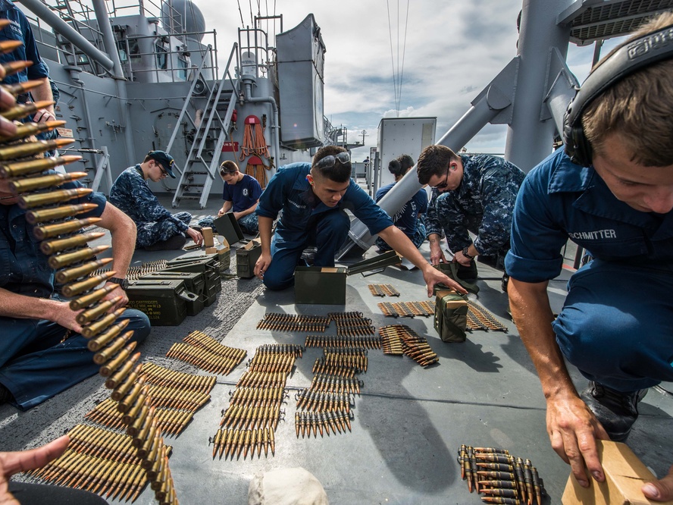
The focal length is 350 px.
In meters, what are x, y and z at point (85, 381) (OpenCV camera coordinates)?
(-1.65, 0.84, 2.22)

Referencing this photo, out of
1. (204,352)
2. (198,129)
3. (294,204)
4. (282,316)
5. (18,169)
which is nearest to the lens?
(18,169)

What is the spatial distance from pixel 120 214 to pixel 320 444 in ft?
7.50

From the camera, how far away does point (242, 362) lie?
8.19 feet

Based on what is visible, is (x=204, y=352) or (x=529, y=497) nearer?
(x=529, y=497)

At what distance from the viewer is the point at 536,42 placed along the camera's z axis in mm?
4191

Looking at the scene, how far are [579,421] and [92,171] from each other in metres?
12.0

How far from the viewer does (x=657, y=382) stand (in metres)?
1.59

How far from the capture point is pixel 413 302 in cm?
361

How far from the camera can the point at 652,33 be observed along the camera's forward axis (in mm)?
1062

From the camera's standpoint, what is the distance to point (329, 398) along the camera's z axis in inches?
81.7

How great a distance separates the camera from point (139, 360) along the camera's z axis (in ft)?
8.26

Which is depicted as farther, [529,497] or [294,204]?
[294,204]

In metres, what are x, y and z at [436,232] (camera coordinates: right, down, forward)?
(1.28, -0.26, 4.56)

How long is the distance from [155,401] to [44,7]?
7691 mm

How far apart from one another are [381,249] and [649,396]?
4.05 metres

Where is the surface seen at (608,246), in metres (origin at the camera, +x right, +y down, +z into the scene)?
(1.26, -0.03, 1.66)

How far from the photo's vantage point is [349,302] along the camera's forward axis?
365 centimetres

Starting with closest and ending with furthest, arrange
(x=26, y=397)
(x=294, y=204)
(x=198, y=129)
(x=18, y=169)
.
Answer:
(x=18, y=169) → (x=26, y=397) → (x=294, y=204) → (x=198, y=129)

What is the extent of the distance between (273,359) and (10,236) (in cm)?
185

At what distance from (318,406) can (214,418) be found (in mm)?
586

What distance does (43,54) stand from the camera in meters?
9.27

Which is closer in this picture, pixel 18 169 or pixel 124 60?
pixel 18 169
